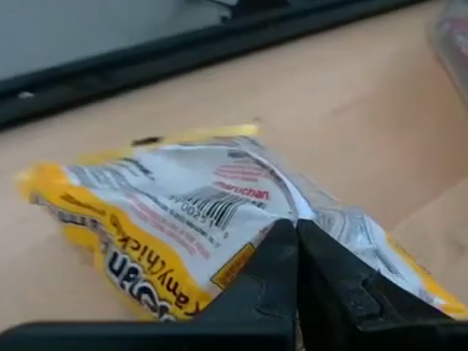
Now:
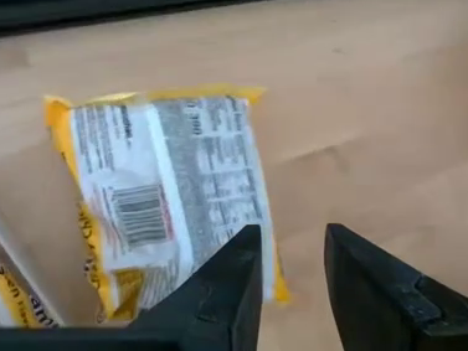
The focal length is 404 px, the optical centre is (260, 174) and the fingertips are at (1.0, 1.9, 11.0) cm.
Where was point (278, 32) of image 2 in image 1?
[188, 112]
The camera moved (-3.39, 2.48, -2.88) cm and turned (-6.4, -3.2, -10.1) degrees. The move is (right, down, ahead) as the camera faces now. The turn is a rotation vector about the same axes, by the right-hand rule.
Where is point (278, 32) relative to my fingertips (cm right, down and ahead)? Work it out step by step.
Same point in image 1: (188, 112)
Lens distortion: small
With the camera's turn undone = (188, 112) rotated by (6.4, 3.2, 10.1) degrees = (226, 56)
Disparity in x = 226 − 278 = -52 px
Pixels from centre = 226 − 260 = -34 px
Depth = (focal length × move right − pixels from centre × move ahead) / disparity = (404 × (-3.39) − (-34) × (-2.88)) / (-52) = (-1369.56 − 97.92) / (-52) = -1467.48 / (-52) = 28.2 cm
Right of the camera = (x − centre x) × depth / focal length = (278 − 260) × 28.2 / 404 = 1.3 cm
Down from the camera = (y − centre y) × depth / focal length = (32 − 174) × 28.2 / 404 = -9.9 cm
Offset = (right, down, depth) − fingertips = (1.3, -9.9, 28.2) − (1.0, 1.9, 11.0) = (0.3, -11.8, 17.2) cm
Between the fingers? no
